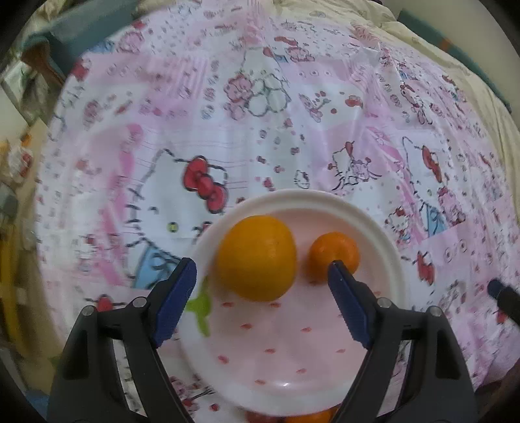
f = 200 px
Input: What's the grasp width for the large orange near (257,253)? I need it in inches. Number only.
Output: 2.2
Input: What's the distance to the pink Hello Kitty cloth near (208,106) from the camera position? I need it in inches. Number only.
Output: 8.4
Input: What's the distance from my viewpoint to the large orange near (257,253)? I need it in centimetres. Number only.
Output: 12.1
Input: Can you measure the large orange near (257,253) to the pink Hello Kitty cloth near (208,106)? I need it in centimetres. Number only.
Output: 18.8
